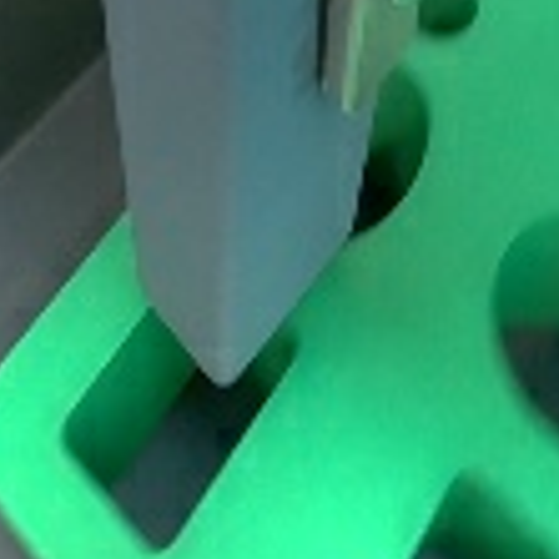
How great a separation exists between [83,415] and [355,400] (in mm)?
67

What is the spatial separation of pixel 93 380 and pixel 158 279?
0.03 m

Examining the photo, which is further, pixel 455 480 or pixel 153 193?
pixel 455 480

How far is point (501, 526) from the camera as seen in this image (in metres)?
0.19

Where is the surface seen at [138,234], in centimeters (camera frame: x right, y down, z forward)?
(-3.1, -0.8, 16.9)

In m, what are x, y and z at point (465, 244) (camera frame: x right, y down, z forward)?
(0.049, -0.007, 0.211)

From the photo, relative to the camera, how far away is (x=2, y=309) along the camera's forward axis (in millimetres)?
255

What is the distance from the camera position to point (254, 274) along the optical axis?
0.521 ft

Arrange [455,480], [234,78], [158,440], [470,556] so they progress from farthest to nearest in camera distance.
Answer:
[158,440], [470,556], [455,480], [234,78]

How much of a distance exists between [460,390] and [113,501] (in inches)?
3.99

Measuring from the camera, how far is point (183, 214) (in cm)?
14.8

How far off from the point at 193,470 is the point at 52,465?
5.7 centimetres

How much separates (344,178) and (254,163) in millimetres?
43

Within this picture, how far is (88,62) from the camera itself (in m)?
0.29

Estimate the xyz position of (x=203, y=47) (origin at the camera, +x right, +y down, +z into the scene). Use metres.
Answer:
(-0.011, -0.026, 0.113)

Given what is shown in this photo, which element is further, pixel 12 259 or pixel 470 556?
pixel 12 259

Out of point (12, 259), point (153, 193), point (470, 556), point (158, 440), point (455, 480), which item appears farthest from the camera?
point (12, 259)

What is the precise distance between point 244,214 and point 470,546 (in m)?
0.11

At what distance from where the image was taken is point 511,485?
0.19 metres

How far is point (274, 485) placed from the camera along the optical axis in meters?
0.19

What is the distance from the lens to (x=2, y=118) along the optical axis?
27.2cm

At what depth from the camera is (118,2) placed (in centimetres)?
12.2
